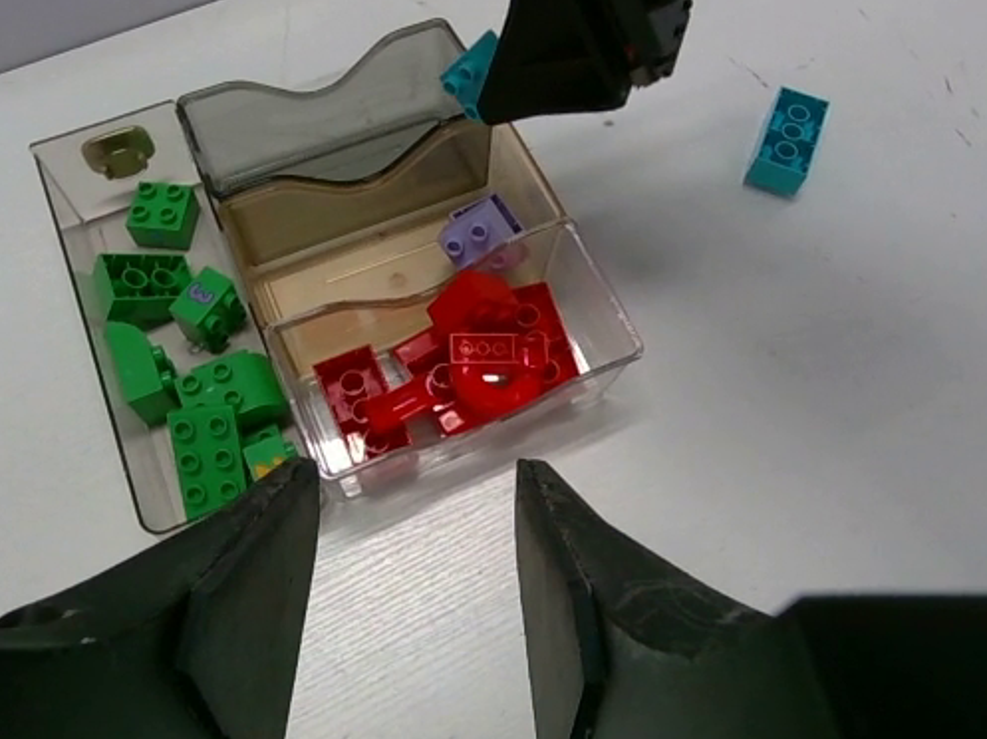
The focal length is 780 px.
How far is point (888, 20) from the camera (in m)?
0.542
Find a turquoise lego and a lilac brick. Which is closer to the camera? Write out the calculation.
Turquoise lego: pixel (795, 128), depth ≈ 47.3 cm
Lilac brick: pixel (485, 223), depth ≈ 40.8 cm
Comparison: 40.8 < 47.3
Answer: lilac brick
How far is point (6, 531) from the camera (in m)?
0.389
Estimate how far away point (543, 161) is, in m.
0.487
